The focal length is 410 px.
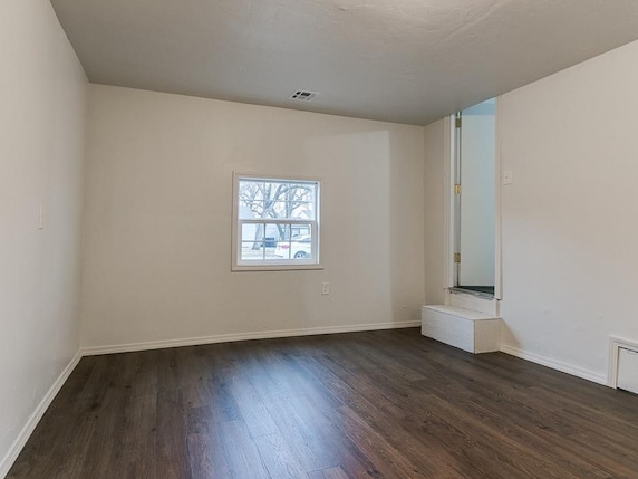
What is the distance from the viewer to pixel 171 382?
9.62ft

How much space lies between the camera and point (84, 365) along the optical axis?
10.9 ft

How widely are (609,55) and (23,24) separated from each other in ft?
11.8

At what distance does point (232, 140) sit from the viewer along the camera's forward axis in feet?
13.4

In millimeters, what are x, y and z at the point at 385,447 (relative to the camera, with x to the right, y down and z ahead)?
(331, 1030, 2034)

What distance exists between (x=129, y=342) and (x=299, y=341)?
1.56 meters

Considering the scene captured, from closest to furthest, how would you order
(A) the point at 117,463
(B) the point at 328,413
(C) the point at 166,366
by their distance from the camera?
1. (A) the point at 117,463
2. (B) the point at 328,413
3. (C) the point at 166,366

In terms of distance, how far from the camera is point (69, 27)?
262 centimetres

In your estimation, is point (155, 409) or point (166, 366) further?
point (166, 366)

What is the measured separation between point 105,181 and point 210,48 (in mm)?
1616

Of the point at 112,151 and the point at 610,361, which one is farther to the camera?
the point at 112,151

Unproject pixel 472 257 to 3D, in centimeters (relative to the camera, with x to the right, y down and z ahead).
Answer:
(174, 20, 457)

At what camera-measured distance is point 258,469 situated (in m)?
1.84

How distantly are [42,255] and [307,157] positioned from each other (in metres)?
2.66

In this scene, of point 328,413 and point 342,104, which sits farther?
point 342,104

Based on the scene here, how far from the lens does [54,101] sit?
249cm

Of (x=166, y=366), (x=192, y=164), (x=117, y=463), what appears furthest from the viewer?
(x=192, y=164)

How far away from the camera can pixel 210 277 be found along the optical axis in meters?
3.99

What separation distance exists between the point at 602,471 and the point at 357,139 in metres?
3.63

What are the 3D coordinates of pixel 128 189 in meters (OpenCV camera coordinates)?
(-1.73, -0.46, 3.74)

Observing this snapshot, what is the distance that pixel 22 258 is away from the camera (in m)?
2.00

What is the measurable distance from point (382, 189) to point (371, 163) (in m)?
0.32

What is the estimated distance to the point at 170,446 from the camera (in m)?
2.05
